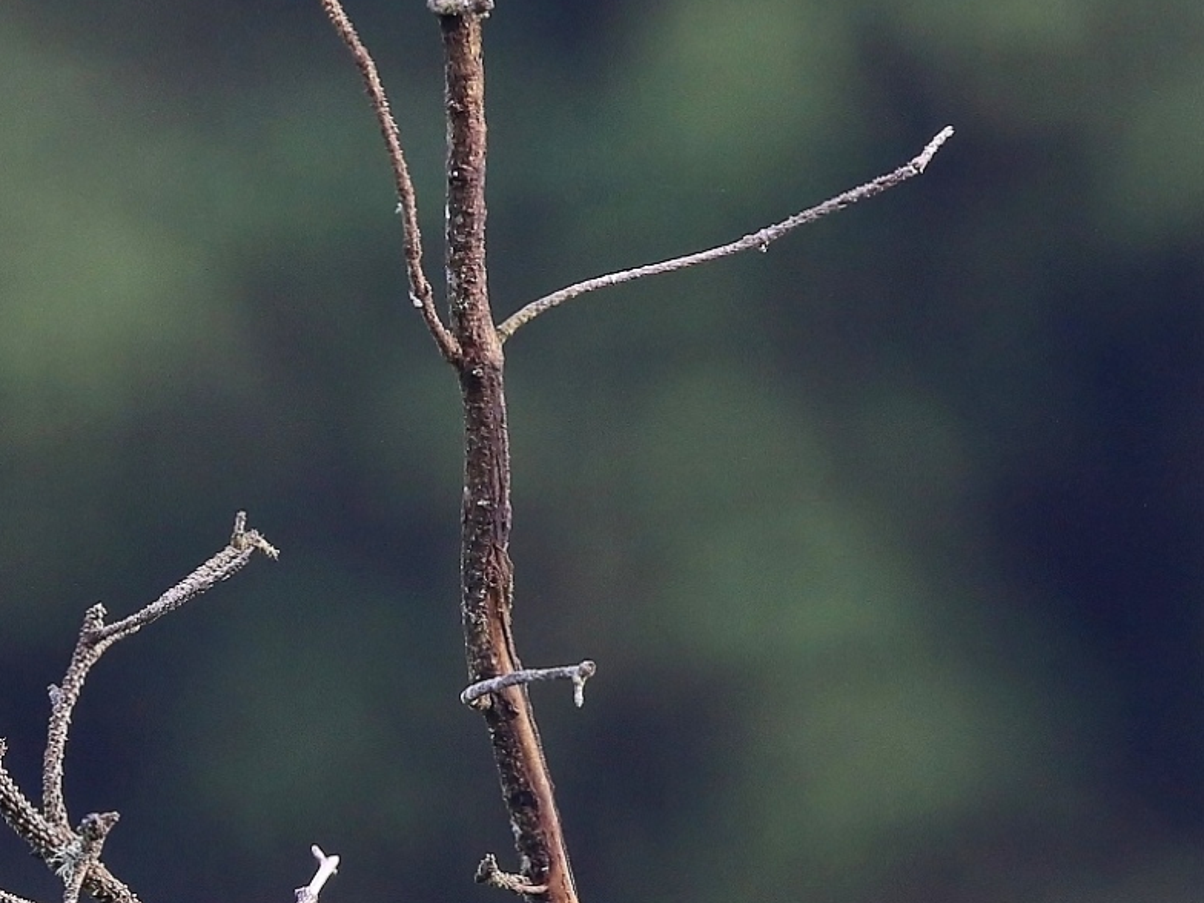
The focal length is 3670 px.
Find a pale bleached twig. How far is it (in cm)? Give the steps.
Position in the image: (734, 244)
Opposite edges: (501, 330), (952, 131)
Size in pixels = √((952 − 501)² + (330 − 131)²) = 493 px
Real size ≈ 20.6 cm
Depth = focal length × real size ÷ size in pixels = 3670 × 20.6 ÷ 493 = 153.4 cm
